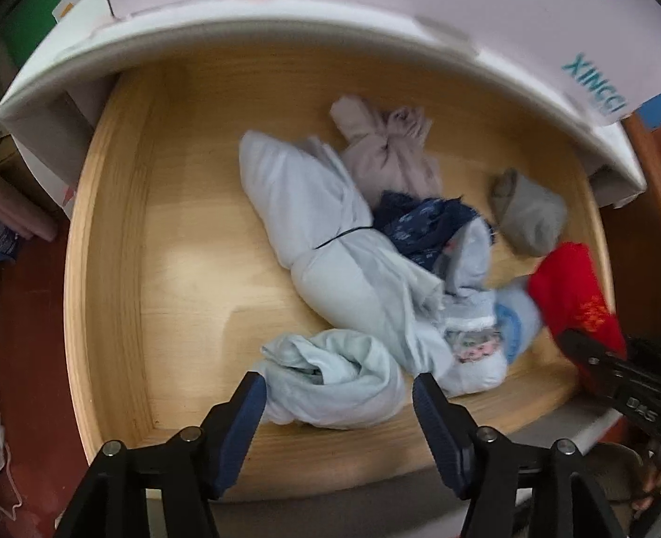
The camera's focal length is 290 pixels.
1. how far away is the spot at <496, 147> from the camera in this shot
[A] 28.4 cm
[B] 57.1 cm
[A] 28.4 cm
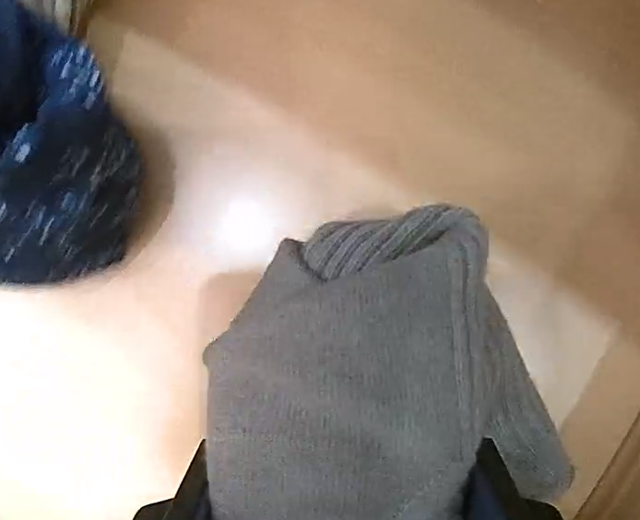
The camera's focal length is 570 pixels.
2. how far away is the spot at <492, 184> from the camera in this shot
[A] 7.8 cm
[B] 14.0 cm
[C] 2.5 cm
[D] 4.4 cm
[B] 14.0 cm
